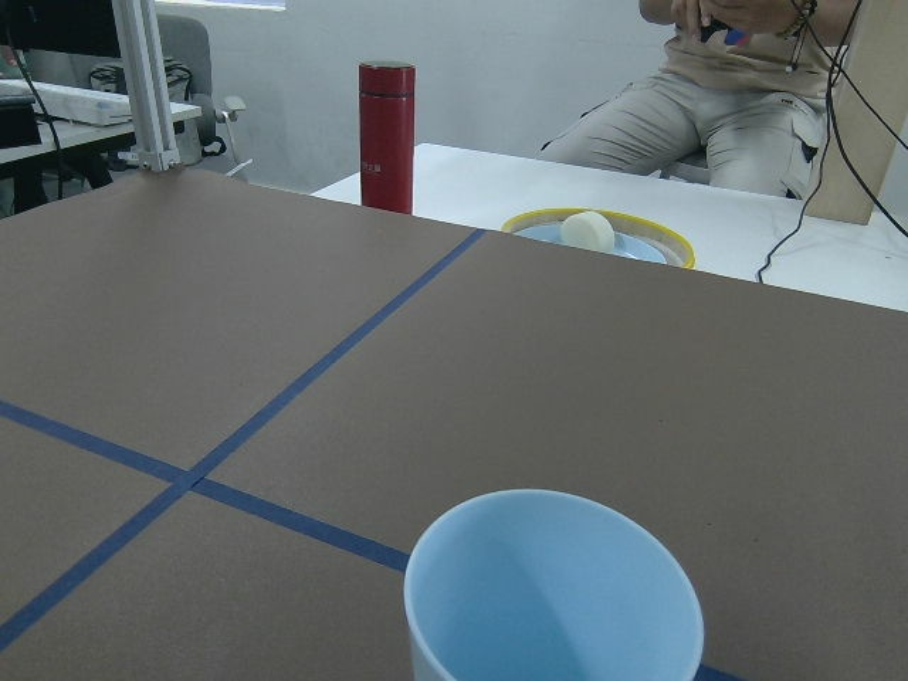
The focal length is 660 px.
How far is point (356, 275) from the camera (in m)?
0.54
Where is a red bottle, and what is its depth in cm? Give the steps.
Pixel: (386, 135)
Endpoints: (359, 138), (413, 138)
Span in pixels = 413 − 359 = 54 px
True span ≈ 6.3 cm
Depth = focal length × true span ÷ span in pixels = 660 × 6.3 ÷ 54 = 77.0 cm
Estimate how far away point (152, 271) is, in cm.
53.3
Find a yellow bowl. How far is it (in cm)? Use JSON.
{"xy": [656, 239], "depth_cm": 79.1}
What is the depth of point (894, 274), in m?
0.87
